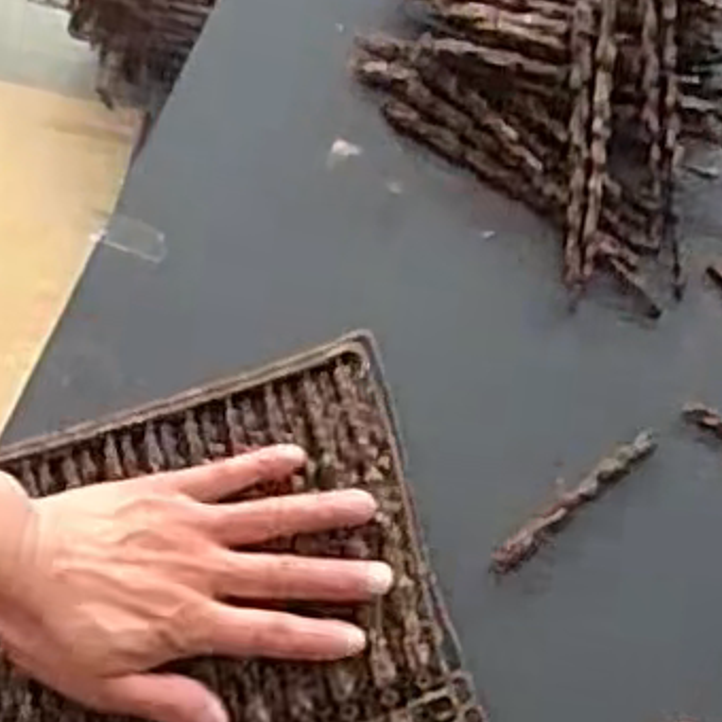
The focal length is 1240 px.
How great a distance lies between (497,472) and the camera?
589 millimetres

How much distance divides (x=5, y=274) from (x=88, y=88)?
0.798 ft

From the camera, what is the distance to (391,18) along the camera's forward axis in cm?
65.5

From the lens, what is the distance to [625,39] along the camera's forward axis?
24.07 inches

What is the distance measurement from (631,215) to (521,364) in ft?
0.315

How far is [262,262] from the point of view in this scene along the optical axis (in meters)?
0.643

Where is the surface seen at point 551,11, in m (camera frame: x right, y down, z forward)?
(0.095, -0.175, 0.620)

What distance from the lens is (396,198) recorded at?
645 millimetres

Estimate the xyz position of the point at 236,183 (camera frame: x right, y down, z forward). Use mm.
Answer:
(-64, -92, 652)

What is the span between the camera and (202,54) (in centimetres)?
66.4

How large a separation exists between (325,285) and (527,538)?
0.542 ft

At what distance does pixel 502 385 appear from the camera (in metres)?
0.606

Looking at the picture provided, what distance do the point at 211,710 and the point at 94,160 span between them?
0.962m

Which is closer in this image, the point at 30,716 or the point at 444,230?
the point at 30,716

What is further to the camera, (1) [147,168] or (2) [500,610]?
(1) [147,168]

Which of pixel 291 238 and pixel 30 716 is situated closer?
pixel 30 716

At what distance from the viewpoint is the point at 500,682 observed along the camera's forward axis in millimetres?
591

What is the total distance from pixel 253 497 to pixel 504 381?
0.444 feet

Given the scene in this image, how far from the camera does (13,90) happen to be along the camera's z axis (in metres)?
1.432

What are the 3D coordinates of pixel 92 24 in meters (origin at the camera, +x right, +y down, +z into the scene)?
(-0.266, -0.335, 1.267)

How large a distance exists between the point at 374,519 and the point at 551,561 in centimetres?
8.9
